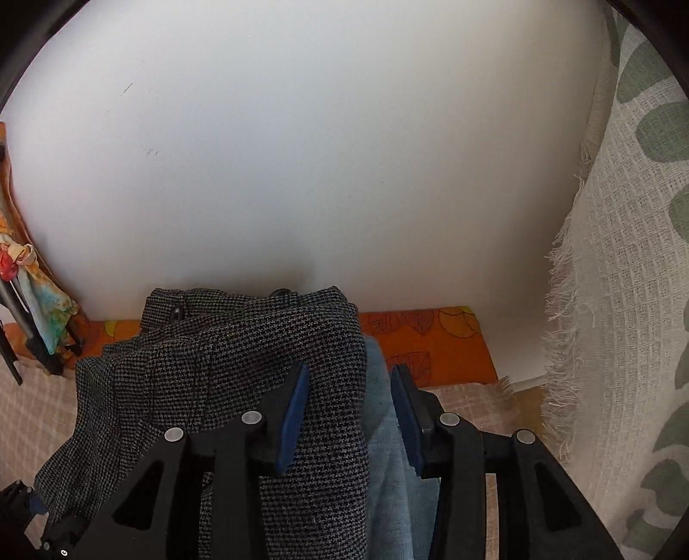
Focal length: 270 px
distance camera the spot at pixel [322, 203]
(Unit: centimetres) Estimated at 17.4 centimetres.
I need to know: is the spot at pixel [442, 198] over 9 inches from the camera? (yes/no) no
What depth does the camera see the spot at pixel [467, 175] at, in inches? 6.3 inches.
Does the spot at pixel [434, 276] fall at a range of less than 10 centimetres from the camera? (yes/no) no
